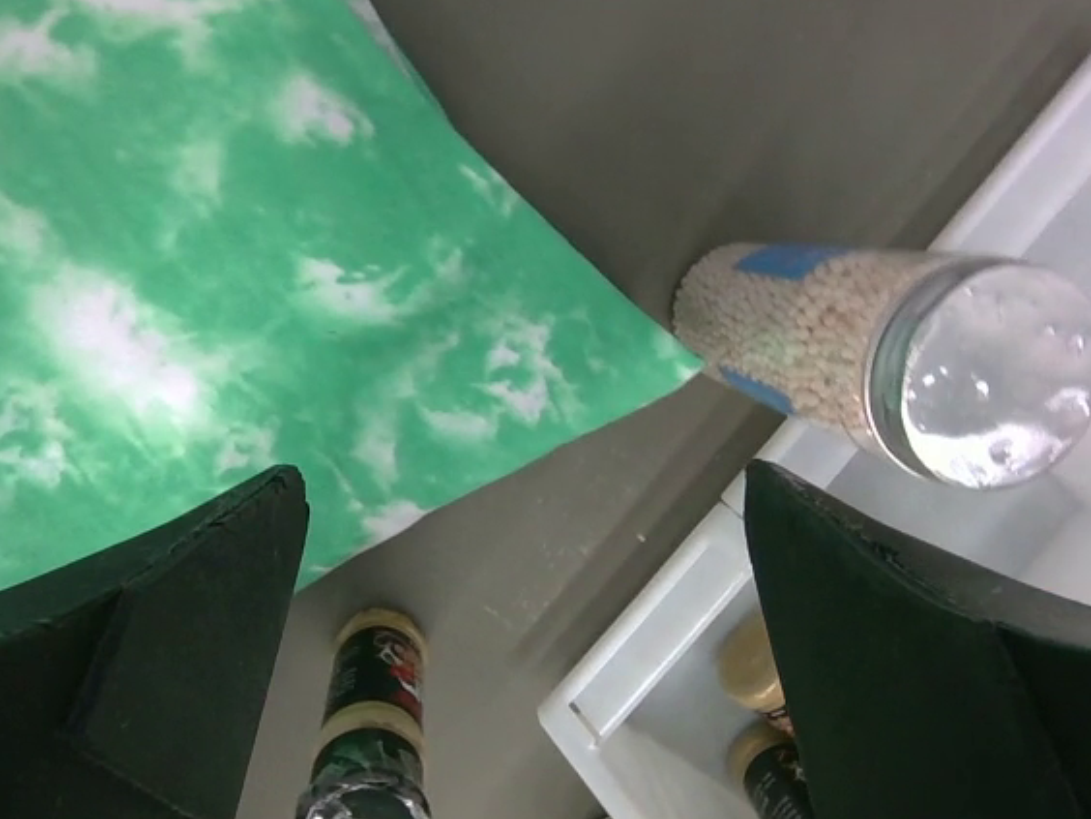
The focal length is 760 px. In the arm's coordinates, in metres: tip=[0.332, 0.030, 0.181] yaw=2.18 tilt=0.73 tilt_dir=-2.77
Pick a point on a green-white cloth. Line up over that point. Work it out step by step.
Green-white cloth: pixel (200, 250)
Spot straight below the gripper: (453, 380)
Offset right in the image ≈ -0.085 m
Offset up in the image ≈ 0.046 m
Image right, in the arm's axes = (cos(yaw), sin(yaw)) = (cos(2.18), sin(2.18)) = (-0.572, 0.820)
Image up, in the arm's axes = (-sin(yaw), cos(yaw)) = (-0.820, -0.572)
Move = offset right · image right + offset up · image up = -0.085 · (-0.572, 0.820) + 0.046 · (-0.820, -0.572) = (0.011, -0.096) m
Target = tip + move = (0.332, 0.030) + (0.011, -0.096) = (0.343, -0.066) m
Distance to move = √(0.011² + (-0.096)²) = 0.097 m
Lined up already (within 0.02 m)? 0.097 ≥ 0.02, so no
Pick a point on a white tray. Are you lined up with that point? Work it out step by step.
White tray: pixel (1055, 202)
Spot straight below the gripper: (453, 380)
Offset right in the image ≈ 0.241 m
Offset up in the image ≈ 0.064 m
Image right, in the arm's axes = (cos(yaw), sin(yaw)) = (cos(2.18), sin(2.18)) = (-0.572, 0.820)
Image up, in the arm's axes = (-sin(yaw), cos(yaw)) = (-0.820, -0.572)
Move = offset right · image right + offset up · image up = 0.241 · (-0.572, 0.820) + 0.064 · (-0.820, -0.572) = (-0.190, 0.161) m
Target = tip + move = (0.332, 0.030) + (-0.190, 0.161) = (0.142, 0.191) m
Distance to move = √((-0.190)² + 0.161²) = 0.249 m
Lined up (within 0.02 m)? 0.249 ≥ 0.02, so no
